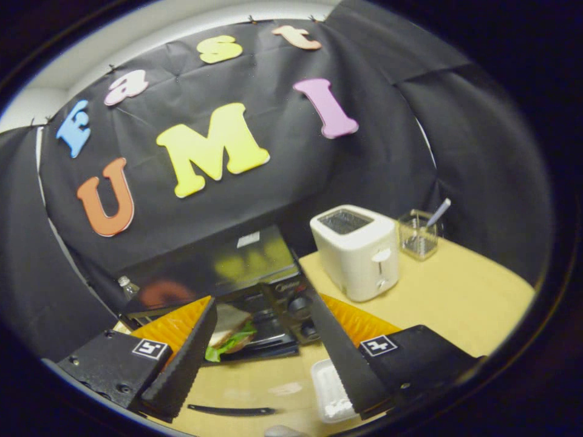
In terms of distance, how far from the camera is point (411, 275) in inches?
14.00

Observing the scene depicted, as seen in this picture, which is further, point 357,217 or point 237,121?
point 237,121

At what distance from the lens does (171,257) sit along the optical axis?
58.5cm

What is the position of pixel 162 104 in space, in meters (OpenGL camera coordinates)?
(-0.458, 0.506, -0.498)

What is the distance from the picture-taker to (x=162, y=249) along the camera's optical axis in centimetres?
57.5

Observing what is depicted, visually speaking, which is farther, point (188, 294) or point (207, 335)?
point (188, 294)

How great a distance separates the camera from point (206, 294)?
21.9 cm

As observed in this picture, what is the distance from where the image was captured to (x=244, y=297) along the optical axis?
0.705 feet

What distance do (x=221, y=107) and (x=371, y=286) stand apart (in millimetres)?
734

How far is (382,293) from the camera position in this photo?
346 mm

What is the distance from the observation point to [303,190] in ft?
2.042

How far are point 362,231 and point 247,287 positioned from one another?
227mm

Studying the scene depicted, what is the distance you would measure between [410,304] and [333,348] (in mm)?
301

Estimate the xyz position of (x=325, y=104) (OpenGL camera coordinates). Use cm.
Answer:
(14.4, 46.4, -59.2)

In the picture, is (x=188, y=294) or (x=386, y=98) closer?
(x=188, y=294)

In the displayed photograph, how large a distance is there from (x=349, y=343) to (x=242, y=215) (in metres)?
0.569

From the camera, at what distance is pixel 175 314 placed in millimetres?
98

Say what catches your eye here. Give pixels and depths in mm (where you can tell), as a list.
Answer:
- small white tray [330, 382]
- sandwich [228, 332]
- glass cup [418, 235]
- white toaster [357, 251]: 305 mm
